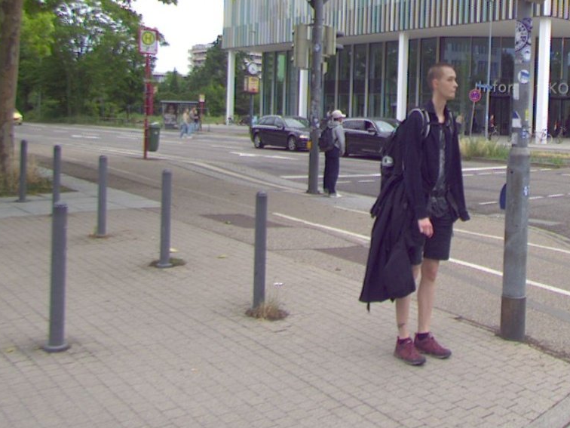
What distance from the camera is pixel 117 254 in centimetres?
752

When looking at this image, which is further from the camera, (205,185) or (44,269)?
(205,185)

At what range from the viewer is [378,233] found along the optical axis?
4441 mm

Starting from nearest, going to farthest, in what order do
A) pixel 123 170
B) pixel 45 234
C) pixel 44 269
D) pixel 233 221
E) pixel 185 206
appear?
pixel 44 269 < pixel 45 234 < pixel 233 221 < pixel 185 206 < pixel 123 170

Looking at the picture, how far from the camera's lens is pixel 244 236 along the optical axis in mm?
8579

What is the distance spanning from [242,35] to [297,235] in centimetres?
7233

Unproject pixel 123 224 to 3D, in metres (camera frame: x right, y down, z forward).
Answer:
(-1.83, 0.09, 9.23)

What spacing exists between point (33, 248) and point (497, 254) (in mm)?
4722

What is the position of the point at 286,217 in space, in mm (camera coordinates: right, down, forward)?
(59, 46, 10644)

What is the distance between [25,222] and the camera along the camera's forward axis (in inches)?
369

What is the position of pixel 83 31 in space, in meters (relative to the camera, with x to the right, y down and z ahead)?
(-20.89, -18.69, 82.75)

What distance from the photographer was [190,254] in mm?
7521

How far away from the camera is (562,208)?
42.4 ft

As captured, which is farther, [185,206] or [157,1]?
[157,1]

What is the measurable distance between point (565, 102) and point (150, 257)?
6948cm

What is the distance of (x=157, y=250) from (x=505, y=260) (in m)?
3.52

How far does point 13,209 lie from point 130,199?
1631mm

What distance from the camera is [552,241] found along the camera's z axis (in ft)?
30.6

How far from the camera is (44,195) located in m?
12.0

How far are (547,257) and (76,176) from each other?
9.33 metres

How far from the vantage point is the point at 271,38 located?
73905 mm

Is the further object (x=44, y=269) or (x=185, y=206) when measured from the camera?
(x=185, y=206)

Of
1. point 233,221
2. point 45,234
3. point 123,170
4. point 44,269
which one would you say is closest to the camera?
point 44,269
